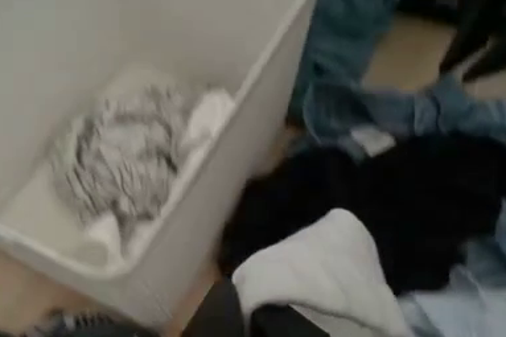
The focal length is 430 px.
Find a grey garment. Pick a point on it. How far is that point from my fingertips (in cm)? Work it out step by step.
Where the fingertips would meet: pixel (246, 305), depth ≈ 11.0 cm
Grey garment: pixel (119, 153), depth ≈ 46.6 cm
Ahead = object depth - fingertip depth = 46.6 - 11.0 = 35.6 cm
Right of the fingertips ≈ -10.5 cm
Down from the fingertips ≈ -10.3 cm
Straight-line distance = sqrt(ahead^2 + right^2 + down^2) = sqrt(35.6^2 + (-10.5)^2 + (-10.3)^2) = 38.5 cm
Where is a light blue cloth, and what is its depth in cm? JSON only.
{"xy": [342, 107], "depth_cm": 50.1}
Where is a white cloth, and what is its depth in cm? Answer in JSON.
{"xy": [278, 272], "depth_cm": 10.1}
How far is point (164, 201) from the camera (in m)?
0.458
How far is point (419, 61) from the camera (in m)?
0.625
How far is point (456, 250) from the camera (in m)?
0.364
